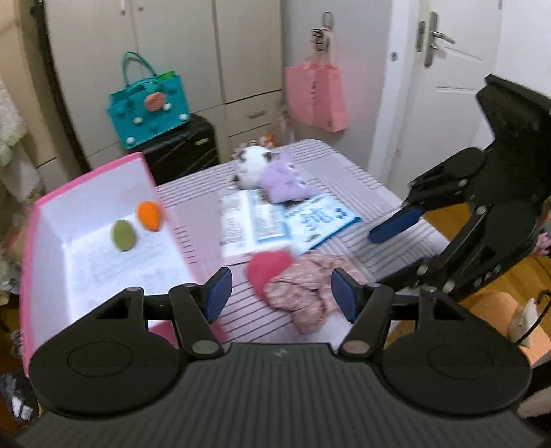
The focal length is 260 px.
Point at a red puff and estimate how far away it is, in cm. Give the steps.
Position in the image: (267, 269)
Edge pixels: (252, 288), (278, 250)
Span in pixels = sqrt((278 - 252)**2 + (288 - 250)**2) = 46 px
Actual span ~ 5.7 cm
Depth = focal length * actual span / span in pixels = 260 * 5.7 / 46 = 32.2 cm
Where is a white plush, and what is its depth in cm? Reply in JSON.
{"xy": [253, 162], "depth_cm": 40.7}
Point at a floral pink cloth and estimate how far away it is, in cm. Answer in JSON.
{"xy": [302, 289], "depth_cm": 26.8}
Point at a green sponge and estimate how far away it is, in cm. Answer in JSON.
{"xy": [123, 235], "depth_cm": 34.0}
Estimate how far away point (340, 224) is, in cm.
37.4
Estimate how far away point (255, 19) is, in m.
0.960
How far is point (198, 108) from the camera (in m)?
1.102
